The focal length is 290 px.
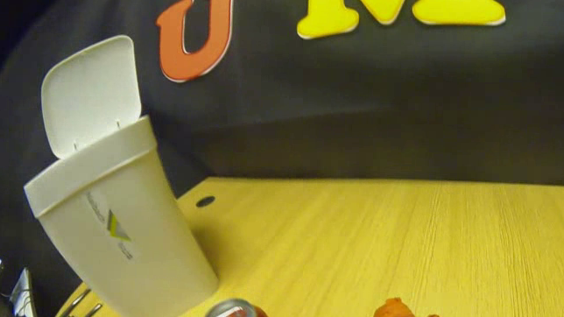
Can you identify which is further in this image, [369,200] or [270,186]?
[270,186]

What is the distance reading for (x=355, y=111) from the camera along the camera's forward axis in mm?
498

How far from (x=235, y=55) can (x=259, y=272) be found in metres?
0.481

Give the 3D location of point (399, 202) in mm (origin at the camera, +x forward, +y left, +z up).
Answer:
(472, -214, -90)

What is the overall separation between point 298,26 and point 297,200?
393 mm

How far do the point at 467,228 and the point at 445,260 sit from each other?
91mm

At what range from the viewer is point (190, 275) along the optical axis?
0.347 meters

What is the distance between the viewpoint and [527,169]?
0.381 meters

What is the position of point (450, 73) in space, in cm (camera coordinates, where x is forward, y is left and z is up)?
(37.5, -25.1, 17.1)

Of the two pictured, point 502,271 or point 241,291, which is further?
point 241,291

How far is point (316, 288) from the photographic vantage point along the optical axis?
0.333m

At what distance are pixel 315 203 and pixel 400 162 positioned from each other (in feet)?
0.637

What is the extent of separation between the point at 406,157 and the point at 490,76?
24.1 centimetres

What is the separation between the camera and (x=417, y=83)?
0.414m

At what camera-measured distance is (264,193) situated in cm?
65.4

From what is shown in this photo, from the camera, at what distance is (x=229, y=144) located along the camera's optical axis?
690mm

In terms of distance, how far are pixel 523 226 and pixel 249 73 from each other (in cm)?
61.4

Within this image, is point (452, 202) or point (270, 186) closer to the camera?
point (452, 202)

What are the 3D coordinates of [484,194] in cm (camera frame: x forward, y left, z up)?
(41.7, -37.3, -6.7)

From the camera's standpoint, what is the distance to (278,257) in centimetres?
42.1

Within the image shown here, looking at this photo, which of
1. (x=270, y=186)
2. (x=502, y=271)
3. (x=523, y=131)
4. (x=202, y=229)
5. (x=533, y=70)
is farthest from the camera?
(x=270, y=186)

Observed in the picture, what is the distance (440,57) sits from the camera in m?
0.372

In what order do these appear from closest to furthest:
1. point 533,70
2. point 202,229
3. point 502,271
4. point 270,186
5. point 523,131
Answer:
point 502,271
point 533,70
point 523,131
point 202,229
point 270,186
